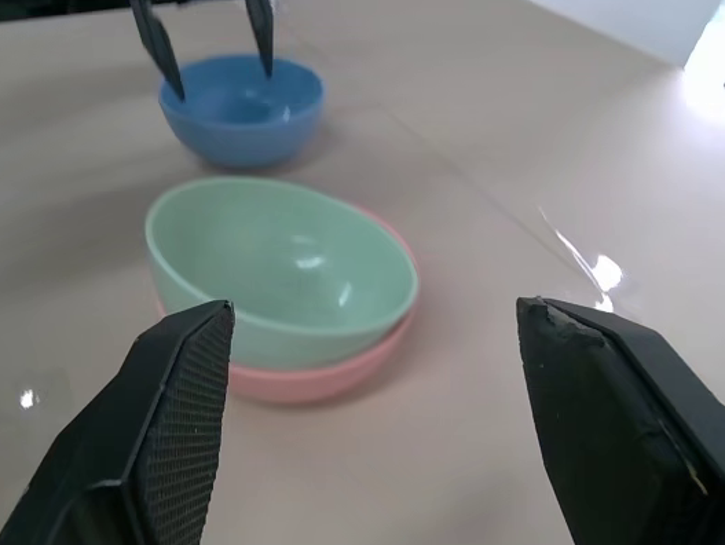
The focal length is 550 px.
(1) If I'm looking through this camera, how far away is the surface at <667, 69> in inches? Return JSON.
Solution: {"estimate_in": 28.2}
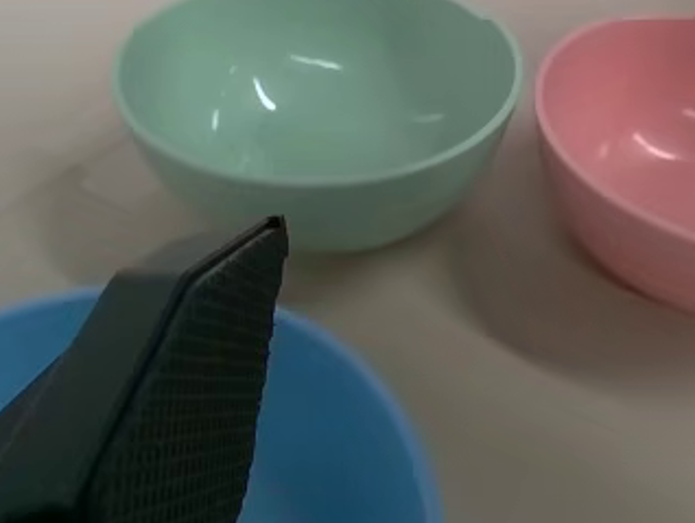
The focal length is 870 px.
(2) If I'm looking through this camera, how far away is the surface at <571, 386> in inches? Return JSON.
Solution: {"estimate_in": 9.8}
